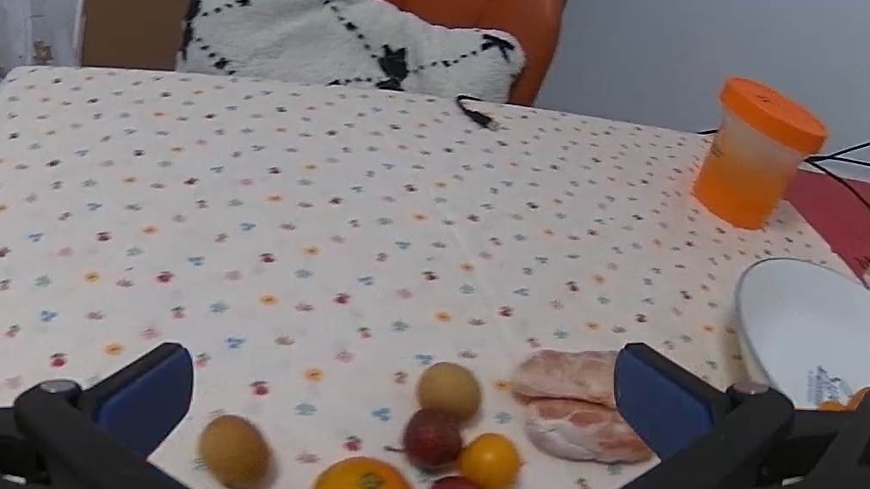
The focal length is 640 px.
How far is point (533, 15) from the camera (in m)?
0.87
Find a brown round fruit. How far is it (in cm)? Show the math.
Pixel: (448, 388)
Edges: (419, 378), (480, 401)
Size in pixels = √((480 − 419)² + (401 − 378)²) = 65 px
Actual size ≈ 2.7 cm
Depth = focal length × actual size ÷ size in pixels = 640 × 2.7 ÷ 65 = 26.6 cm
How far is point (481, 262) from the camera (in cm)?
36.6
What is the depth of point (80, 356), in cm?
23.8
